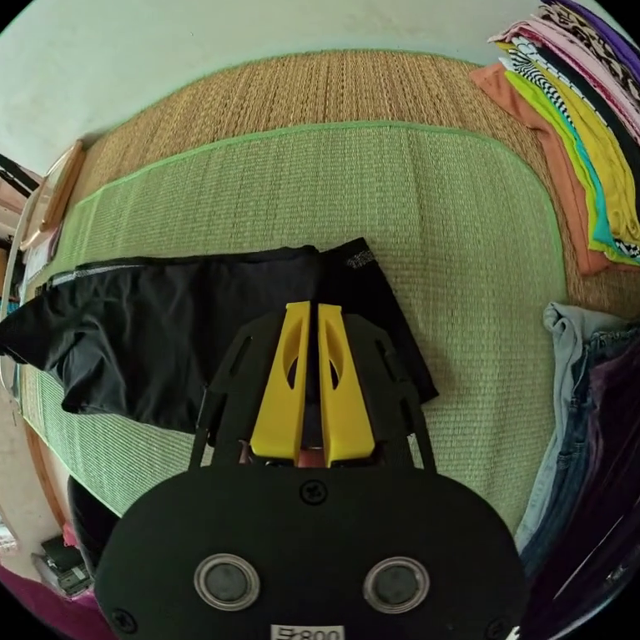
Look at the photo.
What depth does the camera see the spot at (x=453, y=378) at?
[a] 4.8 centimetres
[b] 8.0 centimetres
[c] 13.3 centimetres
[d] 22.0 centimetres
d
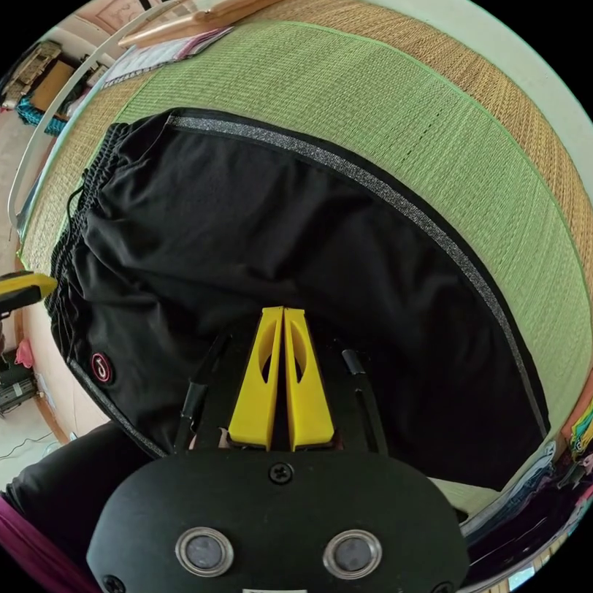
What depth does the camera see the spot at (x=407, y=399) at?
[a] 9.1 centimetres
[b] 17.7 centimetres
b
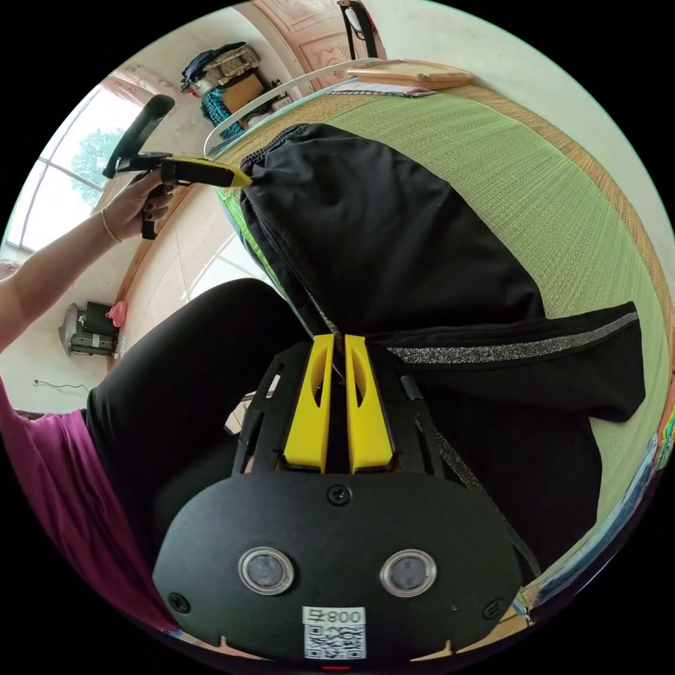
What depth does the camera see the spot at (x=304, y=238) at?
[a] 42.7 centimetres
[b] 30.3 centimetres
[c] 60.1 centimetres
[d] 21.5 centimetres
d
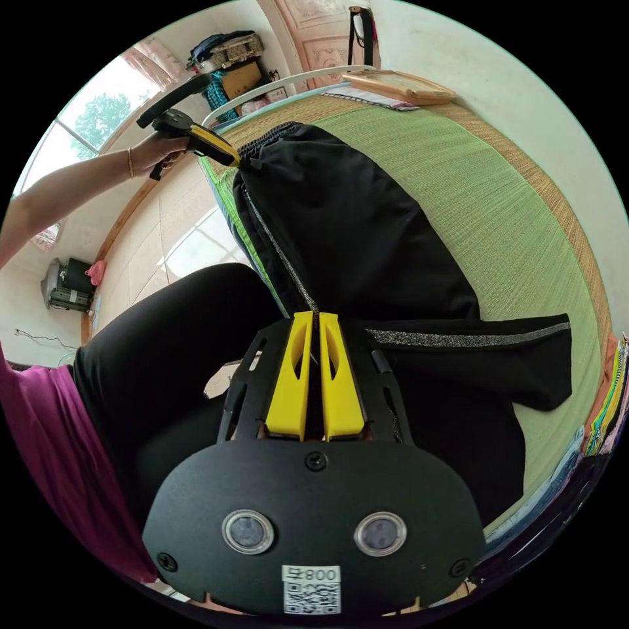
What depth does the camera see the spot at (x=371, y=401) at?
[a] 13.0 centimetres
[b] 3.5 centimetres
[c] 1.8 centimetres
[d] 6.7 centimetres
d
